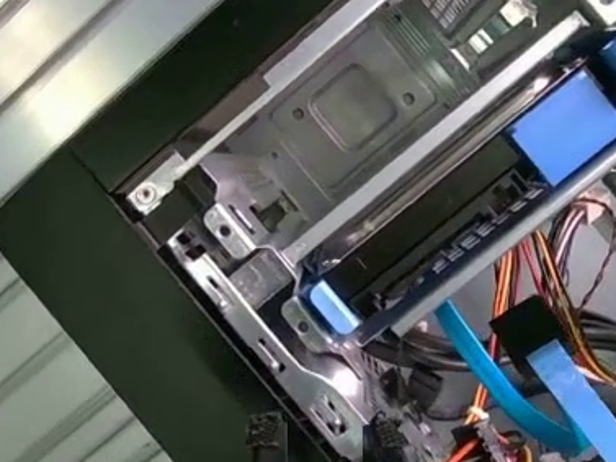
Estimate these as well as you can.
**Question:** Report the depth difference of the point at (200, 314) with respect to the point at (515, 319).
**Answer:** 2.3cm.

**Question:** Can you tell how far the point at (605, 444) is from the camera?
**Answer:** 15.0cm.

**Question:** Can you tell how far the point at (399, 324) is from the camera?
**Answer:** 20.0cm.

**Question:** Taking the point at (227, 312) as the closer one, how much farther is the point at (579, 275)?
**Answer:** 15.4cm.

**Question:** please estimate depth for the point at (504, 105)
**Answer:** 18.9cm.

**Question:** Say how far the point at (579, 275) is from the point at (200, 314).
**Answer:** 23.0cm.

